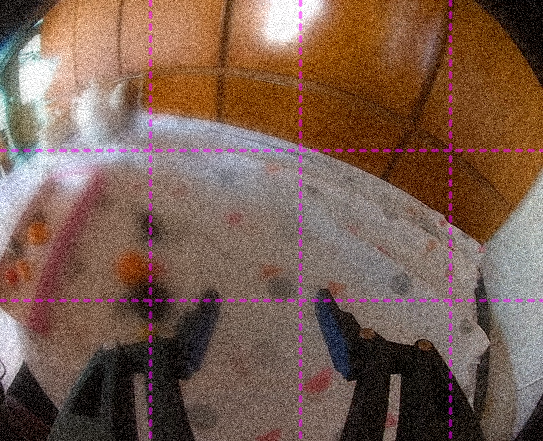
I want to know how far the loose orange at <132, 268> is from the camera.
186 mm

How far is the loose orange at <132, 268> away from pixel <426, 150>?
502 mm

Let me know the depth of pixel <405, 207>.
356 mm

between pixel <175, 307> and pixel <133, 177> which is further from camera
Pixel <133, 177>

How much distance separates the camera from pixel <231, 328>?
199 mm

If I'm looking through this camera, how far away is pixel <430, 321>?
200 mm

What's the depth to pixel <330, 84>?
285 mm

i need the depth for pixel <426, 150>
288 mm

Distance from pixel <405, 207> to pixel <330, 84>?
279 mm

